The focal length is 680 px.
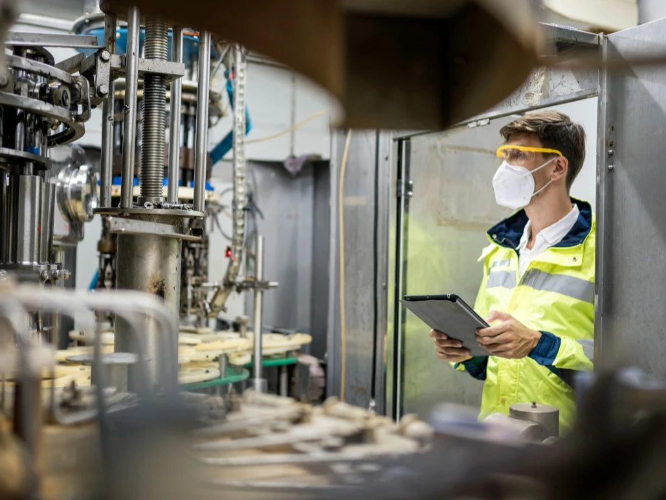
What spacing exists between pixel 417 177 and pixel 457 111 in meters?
1.89

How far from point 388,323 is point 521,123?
94 centimetres

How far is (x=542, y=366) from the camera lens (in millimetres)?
2037

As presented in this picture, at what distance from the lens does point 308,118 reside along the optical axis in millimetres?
4614

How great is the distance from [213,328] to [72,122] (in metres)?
2.42

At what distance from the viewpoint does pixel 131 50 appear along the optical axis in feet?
5.15

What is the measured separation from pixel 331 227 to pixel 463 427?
240cm

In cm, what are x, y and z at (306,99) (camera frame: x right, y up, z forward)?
(-18, 104, 470)

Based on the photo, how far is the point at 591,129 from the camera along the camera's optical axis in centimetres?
253

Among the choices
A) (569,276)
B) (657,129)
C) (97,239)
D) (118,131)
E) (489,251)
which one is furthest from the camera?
(97,239)

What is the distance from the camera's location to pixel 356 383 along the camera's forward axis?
2879mm

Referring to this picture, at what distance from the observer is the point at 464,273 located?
9.62ft

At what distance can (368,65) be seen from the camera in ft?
2.63

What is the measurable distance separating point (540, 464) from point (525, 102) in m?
1.71

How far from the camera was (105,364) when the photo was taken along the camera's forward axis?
121cm

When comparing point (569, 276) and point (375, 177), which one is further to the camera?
point (375, 177)

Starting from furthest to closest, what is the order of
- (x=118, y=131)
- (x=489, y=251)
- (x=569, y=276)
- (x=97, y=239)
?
(x=97, y=239)
(x=118, y=131)
(x=489, y=251)
(x=569, y=276)

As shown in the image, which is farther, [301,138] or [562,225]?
[301,138]

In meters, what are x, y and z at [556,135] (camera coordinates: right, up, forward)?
(0.73, 0.37, 2.20)

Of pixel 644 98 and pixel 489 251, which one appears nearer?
pixel 644 98

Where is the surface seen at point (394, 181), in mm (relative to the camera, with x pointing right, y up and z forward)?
(242, 268, 2662)

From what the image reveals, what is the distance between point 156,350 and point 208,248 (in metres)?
1.85

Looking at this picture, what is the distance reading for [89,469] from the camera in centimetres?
64
